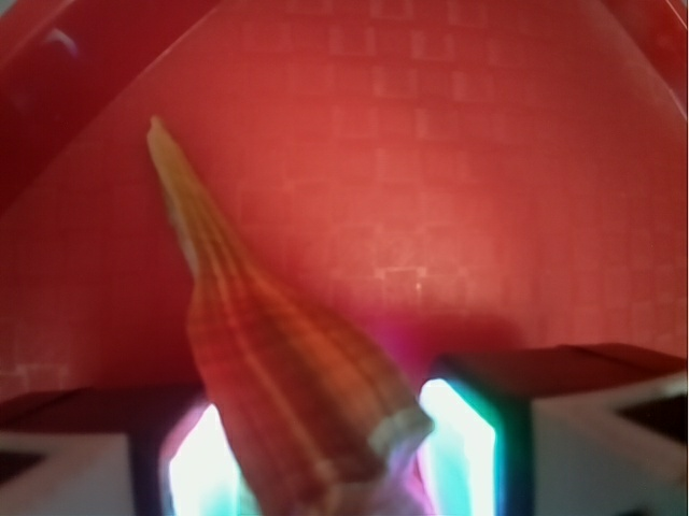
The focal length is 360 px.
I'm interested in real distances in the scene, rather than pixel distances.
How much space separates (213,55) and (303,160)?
30 millimetres

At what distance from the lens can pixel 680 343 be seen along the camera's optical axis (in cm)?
8.6

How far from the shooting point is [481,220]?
0.080 metres

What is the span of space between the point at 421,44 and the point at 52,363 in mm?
107

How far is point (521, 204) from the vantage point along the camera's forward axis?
81mm

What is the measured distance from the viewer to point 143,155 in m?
0.072

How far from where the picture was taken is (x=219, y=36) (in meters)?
0.074

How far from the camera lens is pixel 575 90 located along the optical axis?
0.082 metres

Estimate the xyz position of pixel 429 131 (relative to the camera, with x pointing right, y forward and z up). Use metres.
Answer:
(0.023, 0.079, 0.029)

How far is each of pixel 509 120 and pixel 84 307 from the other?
10.3cm

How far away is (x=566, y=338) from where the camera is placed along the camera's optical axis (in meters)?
0.082

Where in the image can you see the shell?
(275,367)

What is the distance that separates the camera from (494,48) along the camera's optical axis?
0.080 m

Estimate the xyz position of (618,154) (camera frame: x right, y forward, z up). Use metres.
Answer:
(0.074, 0.084, 0.028)
